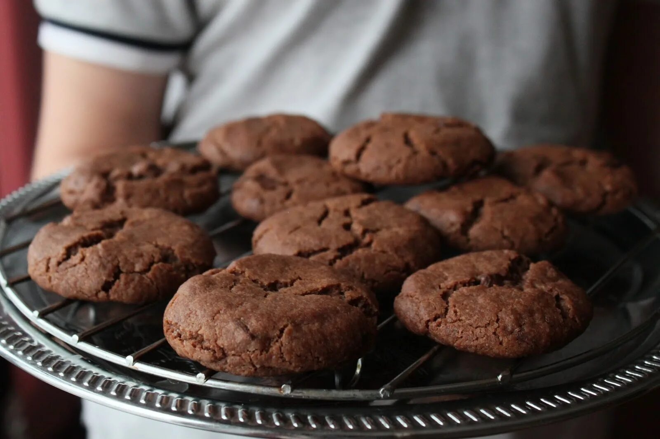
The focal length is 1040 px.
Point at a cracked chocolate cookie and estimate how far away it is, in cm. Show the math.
Position in the image: (272, 318)
Edges: (163, 320), (377, 314)
Apparent span = √((377 - 163)² + (320 - 314)²) = 214 px
Physical span ≈ 7.3 cm
Distance from the camera = focal length × physical span / apparent span = 1040 × 7.3 / 214 = 35.5 cm
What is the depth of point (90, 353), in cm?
36.5
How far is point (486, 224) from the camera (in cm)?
41.8
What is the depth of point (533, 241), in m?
0.415
